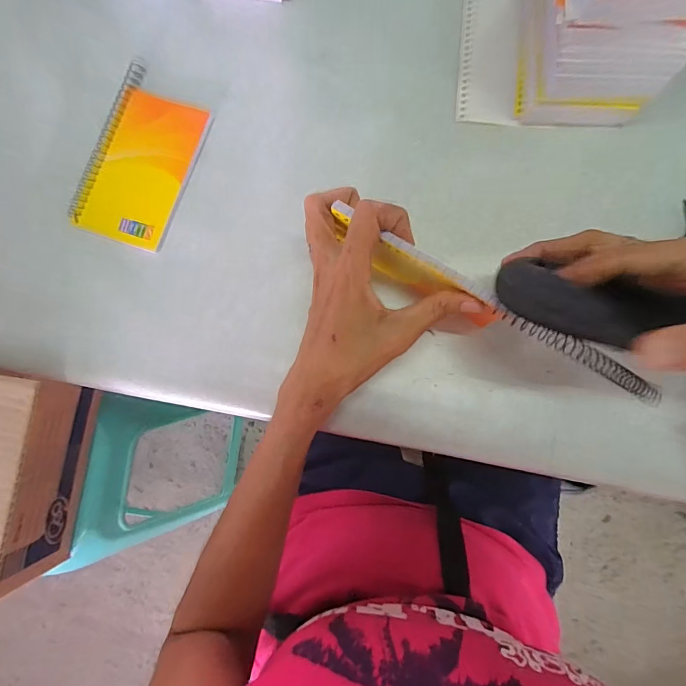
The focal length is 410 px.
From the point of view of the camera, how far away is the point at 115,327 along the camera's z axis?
1.094 ft

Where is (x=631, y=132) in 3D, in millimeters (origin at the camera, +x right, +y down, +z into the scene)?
(231, -168, 325)

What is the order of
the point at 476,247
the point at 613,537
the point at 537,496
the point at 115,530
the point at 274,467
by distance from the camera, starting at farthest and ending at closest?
the point at 613,537
the point at 115,530
the point at 537,496
the point at 476,247
the point at 274,467

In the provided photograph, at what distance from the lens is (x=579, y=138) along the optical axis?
33.3cm

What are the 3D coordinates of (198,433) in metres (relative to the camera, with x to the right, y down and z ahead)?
(-0.405, 0.254, 1.136)

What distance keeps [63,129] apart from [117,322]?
188 mm

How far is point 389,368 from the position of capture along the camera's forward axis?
0.32 metres

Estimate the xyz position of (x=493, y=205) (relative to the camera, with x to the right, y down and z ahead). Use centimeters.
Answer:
(12.4, -11.3, 33.5)

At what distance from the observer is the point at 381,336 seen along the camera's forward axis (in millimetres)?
263

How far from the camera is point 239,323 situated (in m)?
0.33

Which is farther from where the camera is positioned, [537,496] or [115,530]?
[115,530]

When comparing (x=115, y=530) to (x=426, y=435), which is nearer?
(x=426, y=435)

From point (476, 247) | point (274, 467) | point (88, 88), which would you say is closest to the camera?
point (274, 467)

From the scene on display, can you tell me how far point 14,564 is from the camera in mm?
463

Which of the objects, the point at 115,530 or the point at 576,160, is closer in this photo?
the point at 576,160

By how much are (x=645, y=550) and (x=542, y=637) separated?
0.88 meters

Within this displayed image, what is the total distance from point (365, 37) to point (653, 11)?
0.692ft

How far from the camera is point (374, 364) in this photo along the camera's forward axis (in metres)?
0.27

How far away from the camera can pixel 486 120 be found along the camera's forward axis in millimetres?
339

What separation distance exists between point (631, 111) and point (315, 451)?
442 mm

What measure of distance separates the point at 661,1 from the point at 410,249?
0.669ft

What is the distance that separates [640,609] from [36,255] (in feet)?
4.42

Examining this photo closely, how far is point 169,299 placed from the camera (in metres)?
0.34
